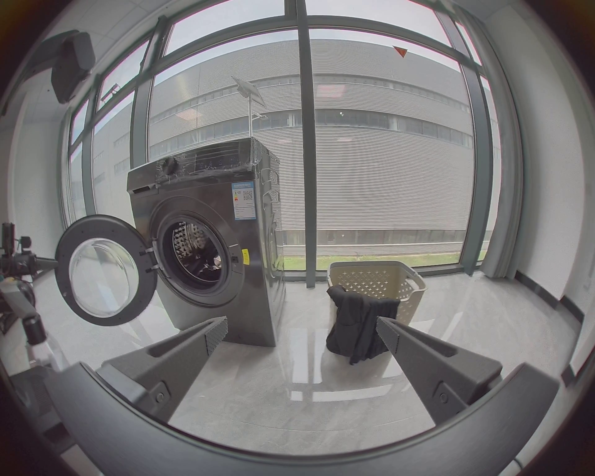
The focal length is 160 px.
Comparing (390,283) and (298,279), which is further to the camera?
(298,279)

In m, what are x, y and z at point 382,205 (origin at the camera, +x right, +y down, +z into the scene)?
(0.603, -0.231, 1.046)

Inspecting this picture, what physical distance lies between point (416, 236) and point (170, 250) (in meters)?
1.591

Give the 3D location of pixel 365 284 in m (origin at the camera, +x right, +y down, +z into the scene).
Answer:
(0.338, 0.231, 0.747)

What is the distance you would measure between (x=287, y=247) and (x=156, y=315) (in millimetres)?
1029

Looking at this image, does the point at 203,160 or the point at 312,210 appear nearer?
the point at 203,160

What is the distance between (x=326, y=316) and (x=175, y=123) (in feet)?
5.937

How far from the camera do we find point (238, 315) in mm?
592

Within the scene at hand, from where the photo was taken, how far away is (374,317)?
18.91 inches

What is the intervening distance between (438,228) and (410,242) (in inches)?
11.61

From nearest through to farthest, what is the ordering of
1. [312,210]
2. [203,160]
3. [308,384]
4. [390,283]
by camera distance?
[203,160] → [308,384] → [390,283] → [312,210]

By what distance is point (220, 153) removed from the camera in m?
0.407

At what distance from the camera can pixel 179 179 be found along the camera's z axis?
430 millimetres

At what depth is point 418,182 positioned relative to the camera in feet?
3.189

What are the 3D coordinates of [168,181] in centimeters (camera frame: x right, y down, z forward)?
(-43.2, -19.0, 43.4)

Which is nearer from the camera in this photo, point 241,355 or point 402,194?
point 241,355

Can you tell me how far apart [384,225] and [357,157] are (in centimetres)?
51.8

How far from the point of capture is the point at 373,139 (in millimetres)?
905

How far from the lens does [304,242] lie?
1151 mm

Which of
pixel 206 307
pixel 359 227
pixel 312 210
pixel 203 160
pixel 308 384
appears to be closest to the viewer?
pixel 203 160

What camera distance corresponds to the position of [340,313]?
0.480 meters

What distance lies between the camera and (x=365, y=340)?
19.47 inches

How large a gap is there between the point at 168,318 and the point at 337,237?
4.149ft
